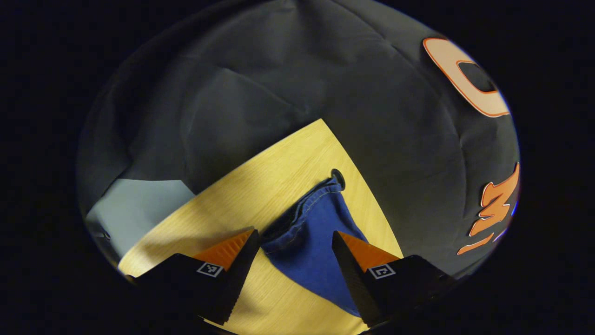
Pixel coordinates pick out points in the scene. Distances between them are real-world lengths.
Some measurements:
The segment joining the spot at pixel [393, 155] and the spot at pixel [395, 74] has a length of 26.7 cm.
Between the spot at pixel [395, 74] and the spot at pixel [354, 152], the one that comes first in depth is the spot at pixel [395, 74].
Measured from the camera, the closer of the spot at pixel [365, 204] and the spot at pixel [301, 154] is the spot at pixel [301, 154].
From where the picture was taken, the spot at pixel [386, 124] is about 33.9 cm away.
